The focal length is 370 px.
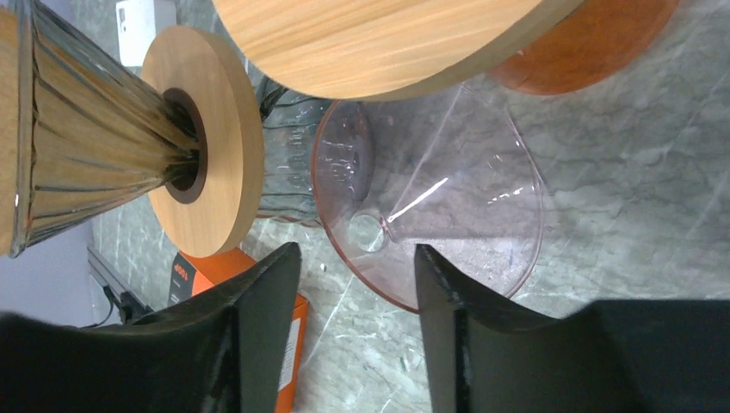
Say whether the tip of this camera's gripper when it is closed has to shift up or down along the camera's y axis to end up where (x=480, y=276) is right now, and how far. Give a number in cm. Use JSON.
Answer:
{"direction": "down", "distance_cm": 2.3}

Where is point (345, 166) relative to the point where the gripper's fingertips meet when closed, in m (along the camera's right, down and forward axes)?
(-0.010, -0.042, 0.081)

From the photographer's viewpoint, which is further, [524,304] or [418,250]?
[524,304]

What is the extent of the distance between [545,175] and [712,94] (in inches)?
2.69

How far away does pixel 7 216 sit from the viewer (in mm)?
126

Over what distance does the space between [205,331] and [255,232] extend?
0.998 ft

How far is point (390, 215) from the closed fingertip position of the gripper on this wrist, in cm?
10.4

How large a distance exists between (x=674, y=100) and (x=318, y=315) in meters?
0.273

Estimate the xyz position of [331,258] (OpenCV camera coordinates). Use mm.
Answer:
(-31, 42, 294)

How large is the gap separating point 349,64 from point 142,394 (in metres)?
0.064

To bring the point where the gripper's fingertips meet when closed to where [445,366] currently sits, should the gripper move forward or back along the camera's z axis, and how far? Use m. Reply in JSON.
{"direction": "back", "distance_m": 0.069}

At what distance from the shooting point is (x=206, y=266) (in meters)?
0.335

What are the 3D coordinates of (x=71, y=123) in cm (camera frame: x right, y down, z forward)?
(-10.7, -2.9, 13.1)

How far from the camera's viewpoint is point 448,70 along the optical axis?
62 mm

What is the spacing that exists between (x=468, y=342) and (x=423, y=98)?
0.181 metres

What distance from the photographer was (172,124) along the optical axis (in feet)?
0.588

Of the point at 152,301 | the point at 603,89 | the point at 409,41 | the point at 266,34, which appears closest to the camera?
the point at 409,41

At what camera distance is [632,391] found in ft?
0.097

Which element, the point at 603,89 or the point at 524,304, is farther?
the point at 524,304

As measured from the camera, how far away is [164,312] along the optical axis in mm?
80

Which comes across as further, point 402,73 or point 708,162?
point 708,162

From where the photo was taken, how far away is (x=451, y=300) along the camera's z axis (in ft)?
0.281

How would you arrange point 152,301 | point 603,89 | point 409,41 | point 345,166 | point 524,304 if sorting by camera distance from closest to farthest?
1. point 409,41
2. point 603,89
3. point 524,304
4. point 345,166
5. point 152,301

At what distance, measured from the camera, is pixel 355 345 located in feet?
0.956

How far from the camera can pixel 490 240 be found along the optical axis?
0.209 metres

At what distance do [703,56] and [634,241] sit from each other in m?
0.078

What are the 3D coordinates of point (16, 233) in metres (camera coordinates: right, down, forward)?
(-0.126, 0.010, 0.132)
